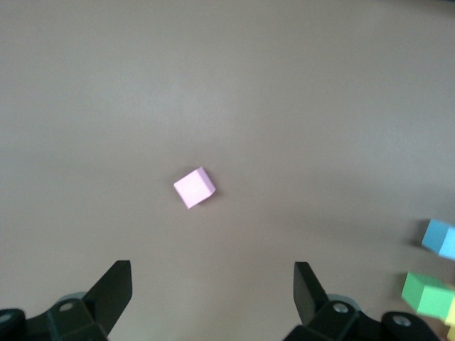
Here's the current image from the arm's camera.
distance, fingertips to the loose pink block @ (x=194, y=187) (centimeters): 42.5
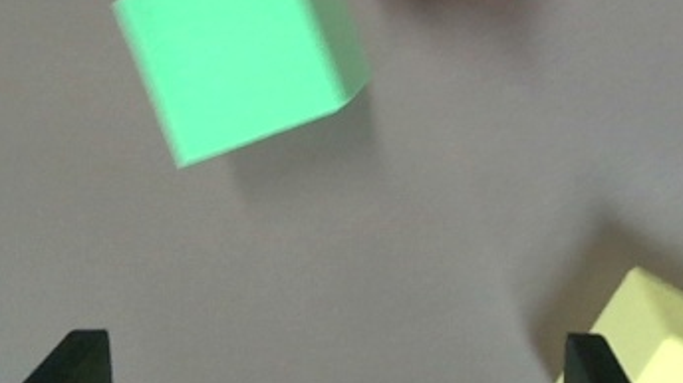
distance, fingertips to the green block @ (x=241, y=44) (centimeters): 11.9
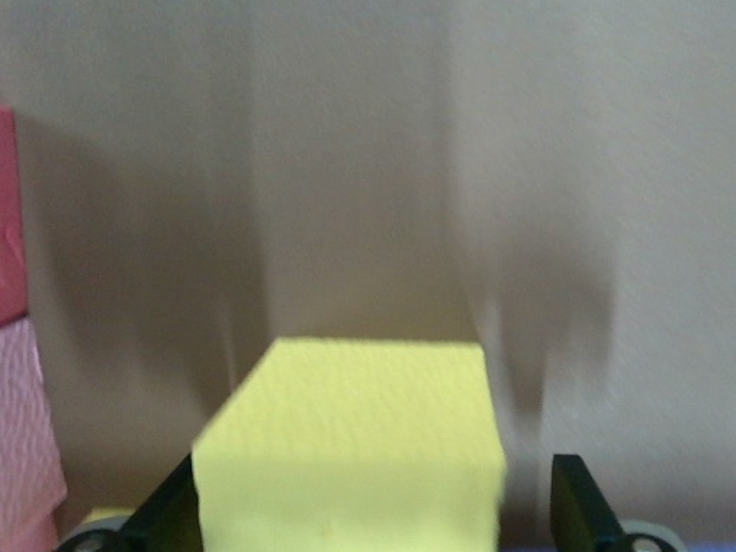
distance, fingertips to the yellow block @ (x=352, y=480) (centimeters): 6.0
